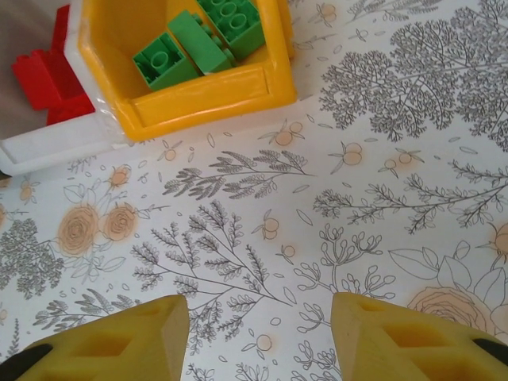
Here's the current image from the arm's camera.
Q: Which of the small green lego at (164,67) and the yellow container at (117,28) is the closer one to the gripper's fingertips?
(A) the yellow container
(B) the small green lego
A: B
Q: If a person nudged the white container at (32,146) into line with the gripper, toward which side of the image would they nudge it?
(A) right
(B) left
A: A
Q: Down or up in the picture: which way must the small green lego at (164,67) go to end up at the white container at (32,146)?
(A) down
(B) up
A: A
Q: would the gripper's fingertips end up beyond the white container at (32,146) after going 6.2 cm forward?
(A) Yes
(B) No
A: B
